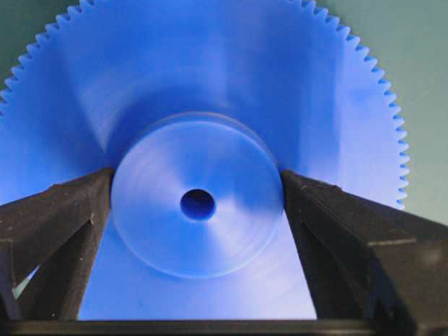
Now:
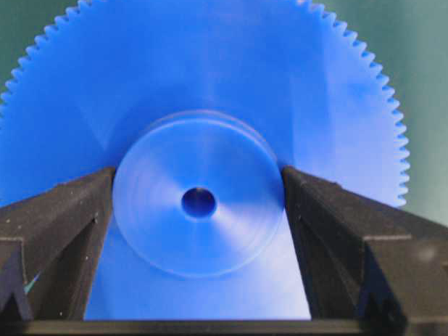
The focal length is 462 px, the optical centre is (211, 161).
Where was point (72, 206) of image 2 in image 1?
on the gripper
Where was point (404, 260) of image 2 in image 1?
on the gripper
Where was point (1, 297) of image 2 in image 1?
on the gripper
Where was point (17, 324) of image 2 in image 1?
on the gripper
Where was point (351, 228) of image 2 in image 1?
on the gripper
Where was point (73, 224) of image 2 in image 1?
on the gripper
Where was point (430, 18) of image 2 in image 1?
out of view
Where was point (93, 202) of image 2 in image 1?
on the gripper
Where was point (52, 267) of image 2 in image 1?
on the gripper
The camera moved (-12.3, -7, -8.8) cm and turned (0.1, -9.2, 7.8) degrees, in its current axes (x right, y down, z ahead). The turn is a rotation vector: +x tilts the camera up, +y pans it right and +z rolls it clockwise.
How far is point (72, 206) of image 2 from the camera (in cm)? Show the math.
Same point in image 1: it moves with the camera, so can't triangulate
Depth ≈ 12.0 cm
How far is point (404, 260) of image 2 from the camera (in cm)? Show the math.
Same point in image 1: it moves with the camera, so can't triangulate
Depth ≈ 9.1 cm
